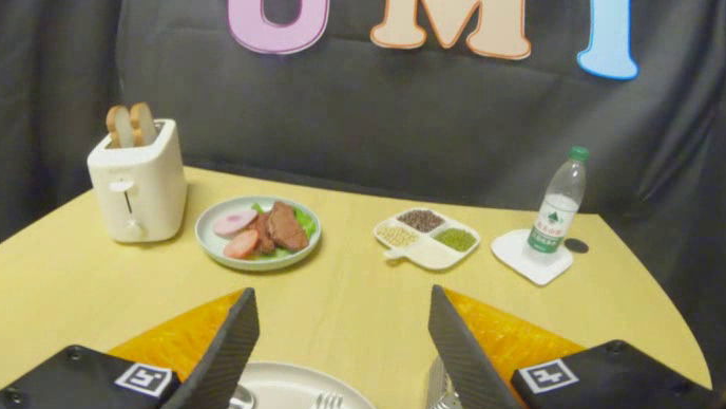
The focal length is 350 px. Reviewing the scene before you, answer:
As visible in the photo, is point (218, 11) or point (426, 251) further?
point (218, 11)

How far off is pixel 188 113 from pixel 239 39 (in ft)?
0.852

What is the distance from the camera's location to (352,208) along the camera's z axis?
0.673 m

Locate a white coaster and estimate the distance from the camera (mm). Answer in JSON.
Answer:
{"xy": [513, 252], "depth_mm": 545}

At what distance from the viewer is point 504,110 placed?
65.1 centimetres

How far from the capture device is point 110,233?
476 mm

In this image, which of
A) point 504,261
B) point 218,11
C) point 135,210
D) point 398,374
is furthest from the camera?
point 218,11

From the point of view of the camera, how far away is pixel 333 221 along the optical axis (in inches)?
24.74

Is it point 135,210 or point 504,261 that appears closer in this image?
point 135,210

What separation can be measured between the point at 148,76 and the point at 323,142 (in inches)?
21.06

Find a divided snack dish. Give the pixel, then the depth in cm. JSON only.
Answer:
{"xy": [426, 237], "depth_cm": 57.6}

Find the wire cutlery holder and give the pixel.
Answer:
(443, 401)

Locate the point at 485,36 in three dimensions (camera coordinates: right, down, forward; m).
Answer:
(0.253, -0.375, 0.584)

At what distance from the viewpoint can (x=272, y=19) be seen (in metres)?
0.626

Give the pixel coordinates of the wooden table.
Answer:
(49, 292)

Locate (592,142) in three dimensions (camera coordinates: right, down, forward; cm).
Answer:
(51.8, -13.9, 64.3)

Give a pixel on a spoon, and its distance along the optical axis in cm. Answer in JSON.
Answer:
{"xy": [240, 402], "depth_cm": 27.3}

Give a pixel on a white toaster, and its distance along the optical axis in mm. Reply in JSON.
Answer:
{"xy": [137, 188], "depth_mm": 445}

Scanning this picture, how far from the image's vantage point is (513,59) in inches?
23.44

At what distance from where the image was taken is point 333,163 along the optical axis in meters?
0.775

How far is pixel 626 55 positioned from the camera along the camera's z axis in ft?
1.742

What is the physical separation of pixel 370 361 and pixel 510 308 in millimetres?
211

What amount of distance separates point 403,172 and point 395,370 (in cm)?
50.9
